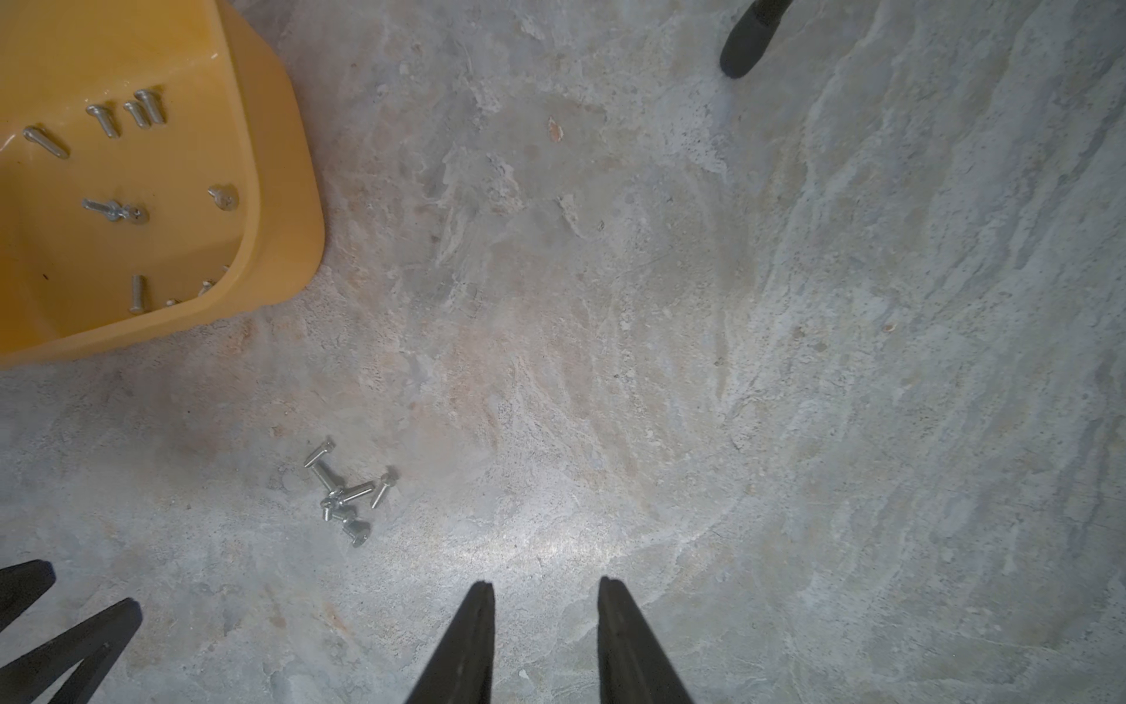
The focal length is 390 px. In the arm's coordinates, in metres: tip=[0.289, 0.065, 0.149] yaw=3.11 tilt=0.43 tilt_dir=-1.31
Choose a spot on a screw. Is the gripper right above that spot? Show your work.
Screw: at (99, 111)
Spot straight below the gripper: (580, 451)
Offset right in the picture ≈ -0.296 m
Offset up in the picture ≈ 0.193 m
Picture right, in the arm's axes = (cos(yaw), sin(yaw)) = (cos(3.11), sin(3.11)) = (-1.000, 0.032)
Picture up, in the arm's axes = (-sin(yaw), cos(yaw)) = (-0.032, -1.000)
Move = offset right * picture right + offset up * picture up = -0.296 * (-1.000, 0.032) + 0.193 * (-0.032, -1.000) = (0.290, -0.202) m
New position = tip + move = (0.289, 0.065) + (0.290, -0.202) = (0.579, -0.137) m
Length of the move = sqrt(0.290^2 + (-0.202)^2) = 0.353 m
Lined up (within 0.02 m)? 0.353 >= 0.02, so no
